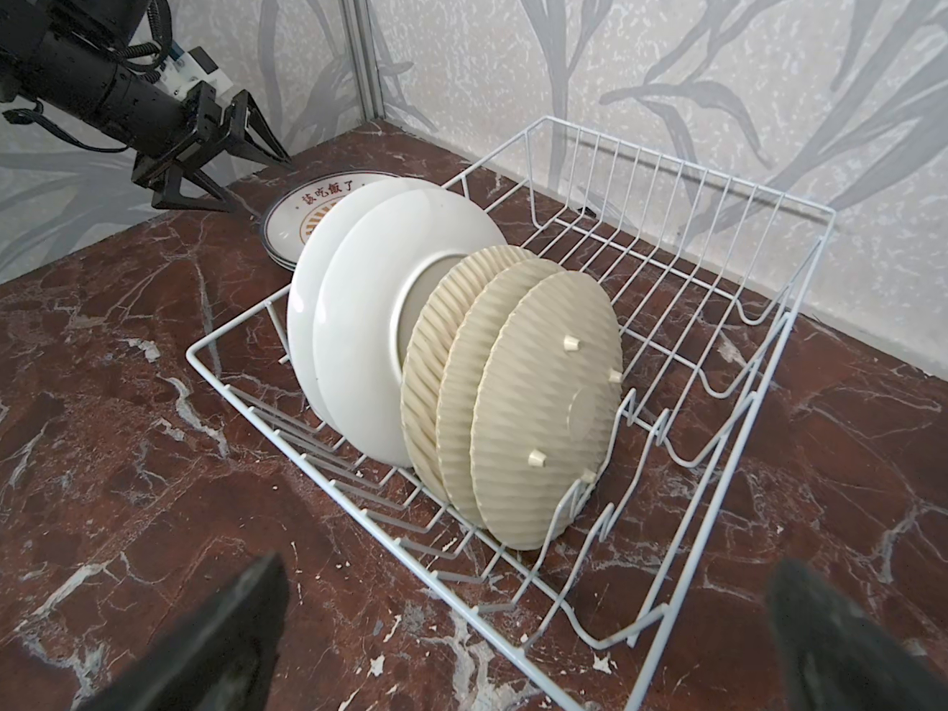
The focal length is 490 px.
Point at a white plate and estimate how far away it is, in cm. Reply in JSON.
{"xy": [425, 227], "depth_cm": 34.9}
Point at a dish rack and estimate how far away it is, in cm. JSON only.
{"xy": [674, 230], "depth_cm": 63.5}
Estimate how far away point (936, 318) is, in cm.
49.3
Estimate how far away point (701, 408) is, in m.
0.446
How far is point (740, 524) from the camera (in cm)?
37.4
